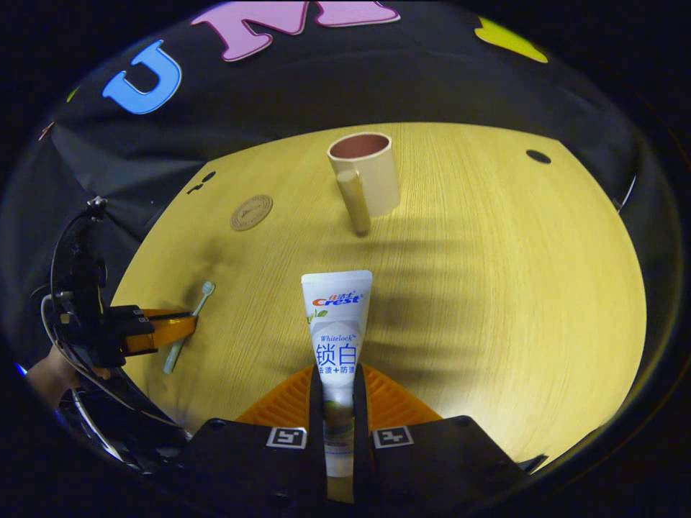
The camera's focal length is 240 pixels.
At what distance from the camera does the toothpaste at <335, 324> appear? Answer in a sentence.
The range from the camera to the toothpaste at <335, 324> is 13.2cm.
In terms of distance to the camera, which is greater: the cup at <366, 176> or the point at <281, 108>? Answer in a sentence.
Checking the cup at <366, 176> against the point at <281, 108>, the farther from the camera turns out to be the point at <281, 108>.
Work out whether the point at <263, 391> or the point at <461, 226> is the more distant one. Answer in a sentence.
Out of the point at <263, 391> and the point at <461, 226>, the one further from the camera is the point at <461, 226>.
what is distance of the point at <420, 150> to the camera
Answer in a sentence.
In this image, the depth of the point at <420, 150> is roughly 37.2cm.
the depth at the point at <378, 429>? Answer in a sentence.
In this image, the depth of the point at <378, 429> is roughly 6.2cm.
